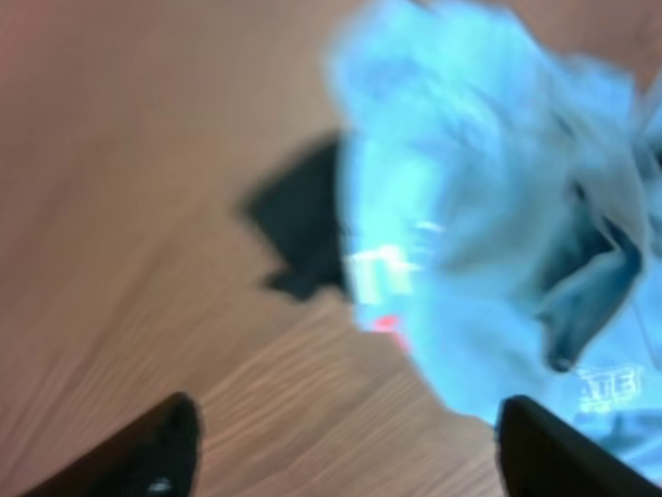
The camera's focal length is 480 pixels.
Q1. Need to know the nearer one: the spot at pixel (x=244, y=349) or the spot at pixel (x=271, y=95).
A1. the spot at pixel (x=271, y=95)

Q2. Does the camera see the spot at pixel (x=254, y=82) at a greater distance than the spot at pixel (x=494, y=104)?
A2. yes

Q3. What depth does the camera see the spot at pixel (x=101, y=327) at?
A3. about 42.6 cm

Q4. Looking at this photo, would you say the spot at pixel (x=631, y=262) is nearer to the camera than the spot at pixel (x=36, y=39)?
A4. yes

